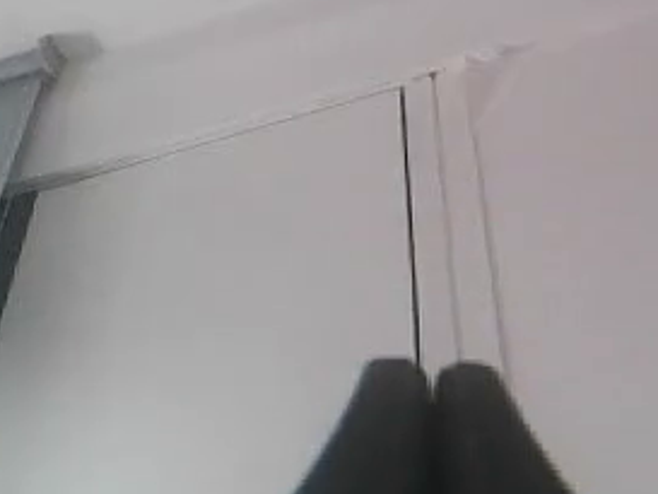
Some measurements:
The range from the camera to the surface at <309, 128> is 25 in.
The scene depth at the surface at <374, 95> is 25 in.
Relative to the camera, the surface at <618, 268> sits at a depth of 19 in.
Between the surface at <367, 425> and the surface at <630, 128>, the one more in the foreground is the surface at <367, 425>.
Of the two, the surface at <391, 449> and the surface at <656, 27>, the one nearest the camera is the surface at <391, 449>.
Taking depth into account, the surface at <367, 425> and the surface at <309, 128> are 22 in apart.
